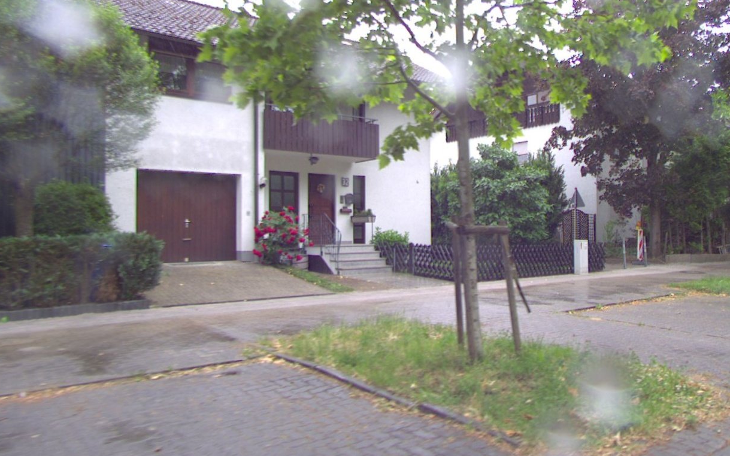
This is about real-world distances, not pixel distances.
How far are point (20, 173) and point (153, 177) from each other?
3.91m

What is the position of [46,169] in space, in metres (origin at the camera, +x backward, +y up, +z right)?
(-11.01, 0.99, -5.53)

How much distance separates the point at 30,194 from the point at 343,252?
790cm

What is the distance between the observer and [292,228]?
14742mm

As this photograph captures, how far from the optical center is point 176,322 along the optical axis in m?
8.88

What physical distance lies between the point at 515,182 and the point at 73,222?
10.7 metres

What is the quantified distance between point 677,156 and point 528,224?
30.1ft

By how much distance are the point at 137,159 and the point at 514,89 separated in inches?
384

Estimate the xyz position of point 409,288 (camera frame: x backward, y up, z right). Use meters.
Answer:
(-13.11, -1.28, 0.99)

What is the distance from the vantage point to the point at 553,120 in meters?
27.9

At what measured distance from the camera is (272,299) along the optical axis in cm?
1129

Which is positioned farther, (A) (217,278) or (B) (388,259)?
(B) (388,259)

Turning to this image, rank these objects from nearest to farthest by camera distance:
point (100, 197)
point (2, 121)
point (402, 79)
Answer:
point (402, 79)
point (2, 121)
point (100, 197)

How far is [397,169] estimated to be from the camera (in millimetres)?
19781

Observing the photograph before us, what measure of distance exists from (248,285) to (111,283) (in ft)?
9.94

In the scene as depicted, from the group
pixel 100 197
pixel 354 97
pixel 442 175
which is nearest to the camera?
pixel 354 97

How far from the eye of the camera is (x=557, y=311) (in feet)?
31.8

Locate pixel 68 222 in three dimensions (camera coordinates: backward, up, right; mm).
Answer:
(-11764, 108, -5502)

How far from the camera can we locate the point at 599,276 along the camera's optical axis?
15827 millimetres

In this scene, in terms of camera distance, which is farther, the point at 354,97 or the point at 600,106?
the point at 600,106

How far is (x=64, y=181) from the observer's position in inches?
497

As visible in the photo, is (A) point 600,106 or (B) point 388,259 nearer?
(B) point 388,259

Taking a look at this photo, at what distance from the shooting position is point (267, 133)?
51.5 ft
